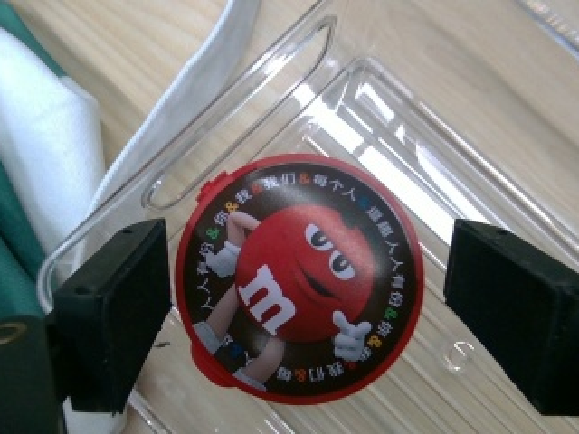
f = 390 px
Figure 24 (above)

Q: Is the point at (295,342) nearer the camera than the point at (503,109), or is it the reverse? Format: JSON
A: {"answer": "point at (295,342)"}
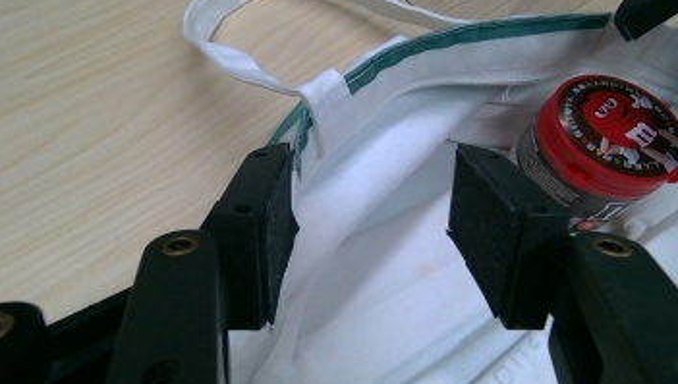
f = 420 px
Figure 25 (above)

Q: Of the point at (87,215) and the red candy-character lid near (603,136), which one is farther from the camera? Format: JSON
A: {"answer": "point at (87,215)"}
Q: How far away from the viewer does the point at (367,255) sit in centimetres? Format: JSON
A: {"answer_cm": 22.8}
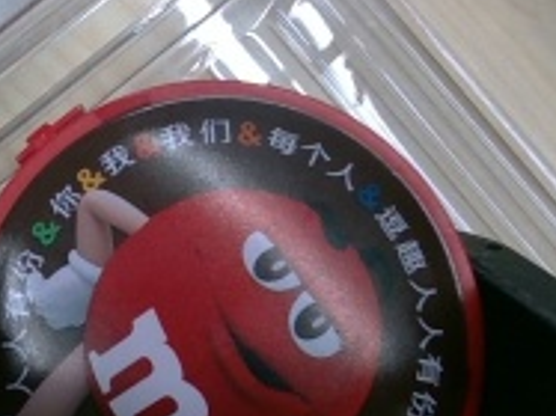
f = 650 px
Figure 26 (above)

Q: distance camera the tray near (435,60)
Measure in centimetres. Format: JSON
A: {"answer_cm": 18.5}
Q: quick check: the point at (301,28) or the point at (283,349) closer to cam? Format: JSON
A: {"answer": "point at (283,349)"}
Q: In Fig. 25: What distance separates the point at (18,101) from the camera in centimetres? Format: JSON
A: {"answer_cm": 24.9}
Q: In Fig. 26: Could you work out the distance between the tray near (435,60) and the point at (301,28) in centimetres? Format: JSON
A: {"answer_cm": 3.7}
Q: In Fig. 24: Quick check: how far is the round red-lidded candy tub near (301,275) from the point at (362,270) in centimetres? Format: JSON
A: {"answer_cm": 1.3}
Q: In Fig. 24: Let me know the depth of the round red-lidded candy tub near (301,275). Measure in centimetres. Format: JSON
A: {"answer_cm": 8.3}
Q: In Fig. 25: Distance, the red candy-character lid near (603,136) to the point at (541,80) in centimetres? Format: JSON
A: {"answer_cm": 5.5}
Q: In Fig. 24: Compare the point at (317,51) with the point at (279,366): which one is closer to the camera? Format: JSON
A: {"answer": "point at (279,366)"}
